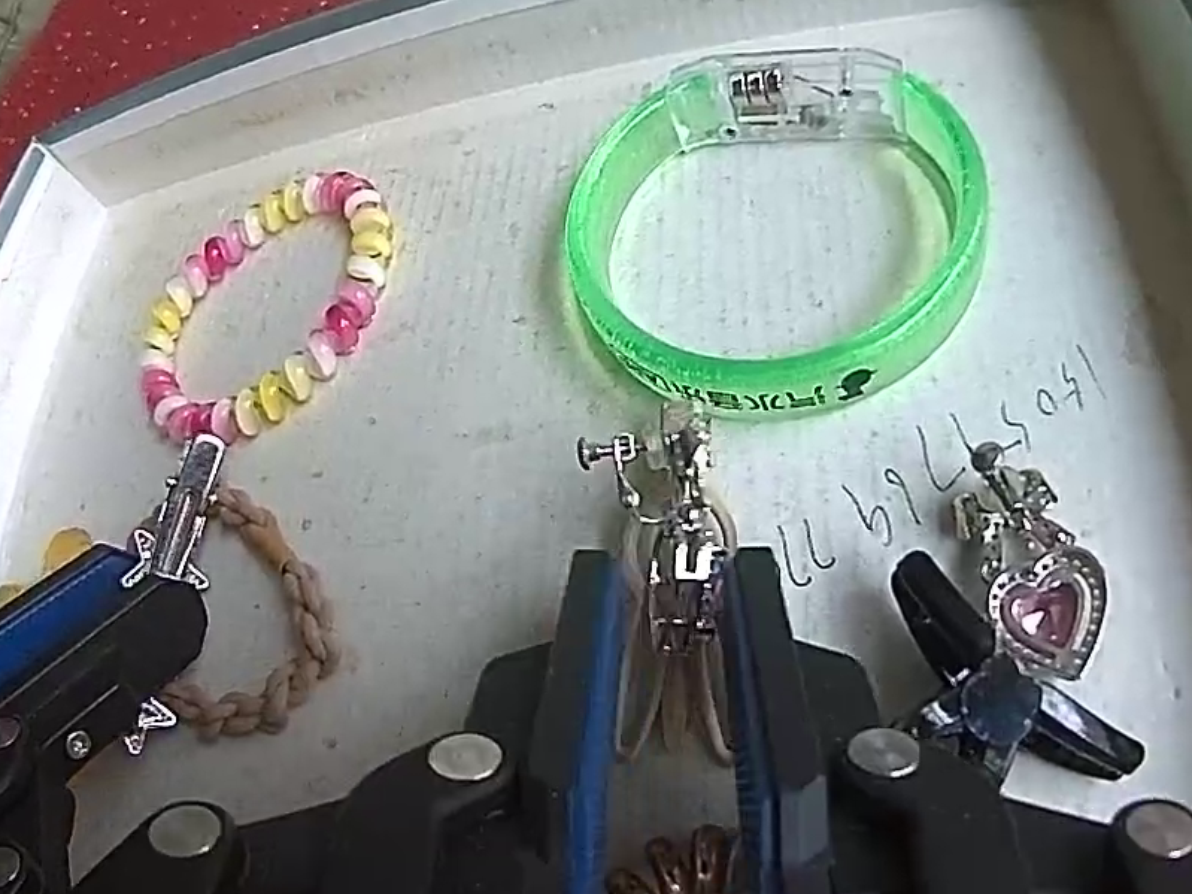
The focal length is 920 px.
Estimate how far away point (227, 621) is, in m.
0.16
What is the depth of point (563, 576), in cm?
14.6
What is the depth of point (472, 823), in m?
0.07
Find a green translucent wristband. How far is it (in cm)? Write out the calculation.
Position in the image: (749, 96)
Opposite edges: (564, 246), (985, 222)
Size in the image = √((985 - 564)² + (246 - 222)²) = 422 px
Actual size ≈ 7.3 cm
Depth = focal length × actual size / size in the image = 920 × 7.3 / 422 = 15.9 cm
